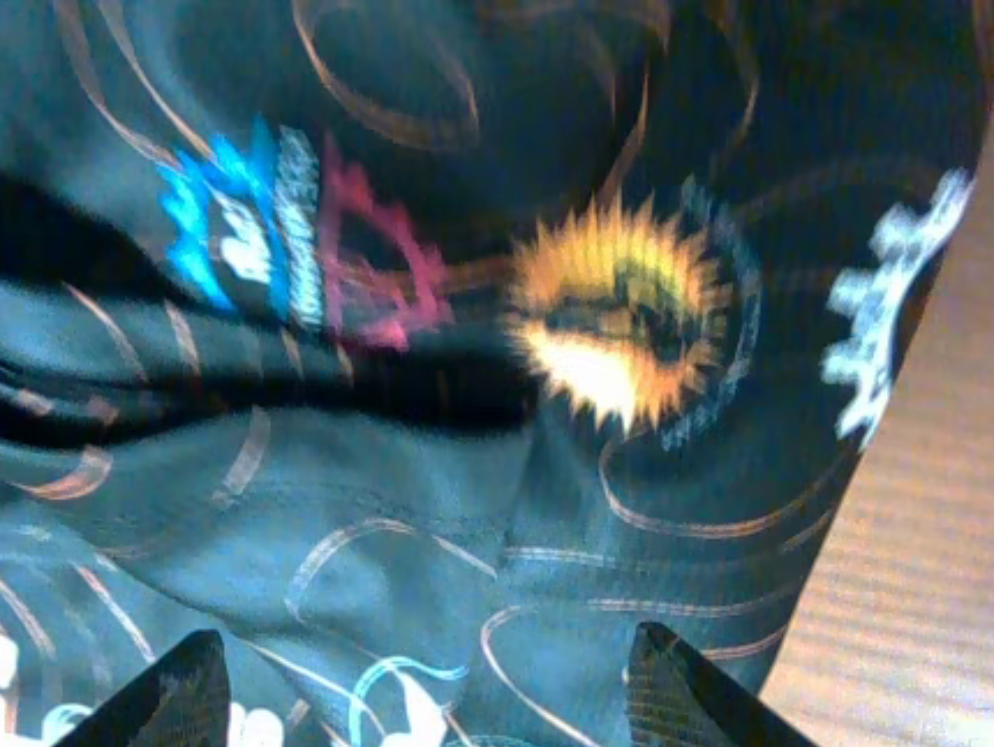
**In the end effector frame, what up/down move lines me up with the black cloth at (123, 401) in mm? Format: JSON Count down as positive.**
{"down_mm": -16}

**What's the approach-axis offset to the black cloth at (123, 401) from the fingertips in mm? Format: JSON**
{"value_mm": 54}

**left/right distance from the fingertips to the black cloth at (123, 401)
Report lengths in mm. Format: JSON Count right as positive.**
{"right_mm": -55}

